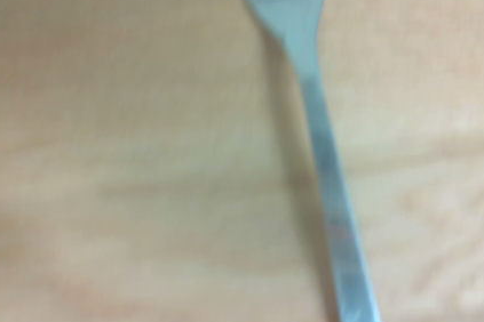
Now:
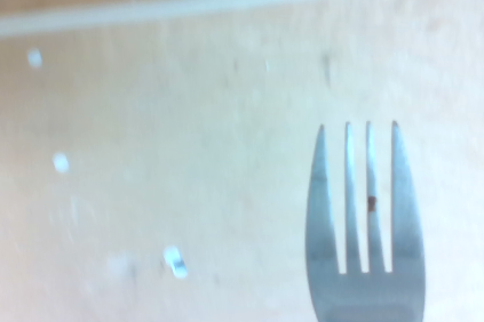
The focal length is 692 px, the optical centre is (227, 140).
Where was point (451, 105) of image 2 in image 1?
out of view
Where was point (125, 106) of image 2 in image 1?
out of view
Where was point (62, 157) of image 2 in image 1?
out of view
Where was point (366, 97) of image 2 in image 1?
out of view
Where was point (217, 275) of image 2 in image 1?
out of view
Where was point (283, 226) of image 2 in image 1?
out of view
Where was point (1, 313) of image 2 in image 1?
out of view
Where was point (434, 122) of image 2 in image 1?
out of view
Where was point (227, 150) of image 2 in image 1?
out of view
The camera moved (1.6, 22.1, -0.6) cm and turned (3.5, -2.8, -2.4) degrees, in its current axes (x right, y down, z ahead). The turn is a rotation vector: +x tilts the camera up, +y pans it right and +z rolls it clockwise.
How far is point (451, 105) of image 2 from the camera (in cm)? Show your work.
Match in image 1: out of view, so can't triangulate
Estimated depth ≈ 38.9 cm
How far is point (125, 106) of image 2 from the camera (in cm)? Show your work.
Match in image 1: out of view, so can't triangulate
Estimated depth ≈ 40.2 cm
